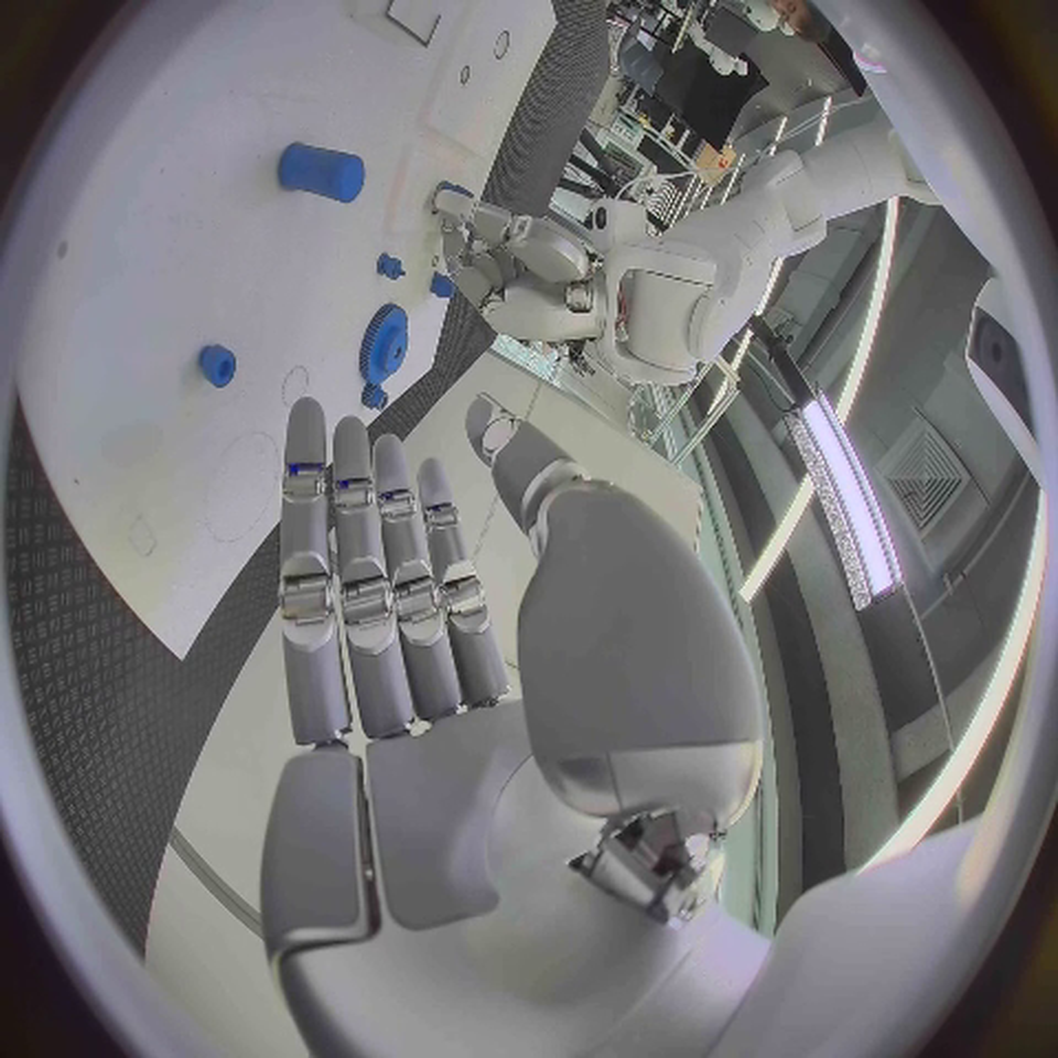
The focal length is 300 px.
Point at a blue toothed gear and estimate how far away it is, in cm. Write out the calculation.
Location: (384, 351)
Edges: (365, 403), (397, 307)
Apparent span = sqrt((397 - 365)^2 + (403 - 307)^2) = 101 px
Physical span ≈ 8.0 cm
Distance from the camera = focal length * physical span / apparent span = 300 * 8.0 / 101 = 23.8 cm
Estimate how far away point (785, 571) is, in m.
1.799
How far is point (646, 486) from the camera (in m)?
1.460
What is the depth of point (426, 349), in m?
0.369
